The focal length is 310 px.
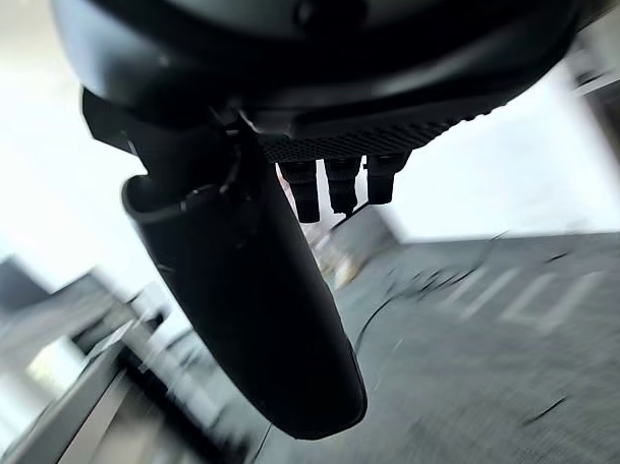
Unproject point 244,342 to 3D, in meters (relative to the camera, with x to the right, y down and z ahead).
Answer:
(-0.016, 0.027, 0.073)

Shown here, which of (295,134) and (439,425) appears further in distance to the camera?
(439,425)

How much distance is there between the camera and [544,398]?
0.654 m

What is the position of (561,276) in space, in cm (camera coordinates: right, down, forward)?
(75.3, 13.4, 93.7)

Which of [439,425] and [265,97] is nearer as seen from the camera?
[265,97]

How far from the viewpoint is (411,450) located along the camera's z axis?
28.30 inches

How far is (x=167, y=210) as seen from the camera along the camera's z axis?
0.058 meters

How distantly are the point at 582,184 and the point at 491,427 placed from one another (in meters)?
0.794

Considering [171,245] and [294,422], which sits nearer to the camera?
[171,245]

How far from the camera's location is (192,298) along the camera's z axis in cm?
6.7

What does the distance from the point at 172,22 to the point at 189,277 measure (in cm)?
4.4

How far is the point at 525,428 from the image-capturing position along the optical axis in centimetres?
61.9

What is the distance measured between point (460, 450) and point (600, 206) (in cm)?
84.7

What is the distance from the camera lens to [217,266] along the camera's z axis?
0.063m

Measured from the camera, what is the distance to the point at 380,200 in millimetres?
159

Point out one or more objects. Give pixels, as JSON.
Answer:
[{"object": "grey floor", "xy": [490, 379]}]

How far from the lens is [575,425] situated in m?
0.574

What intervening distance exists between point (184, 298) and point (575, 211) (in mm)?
1319
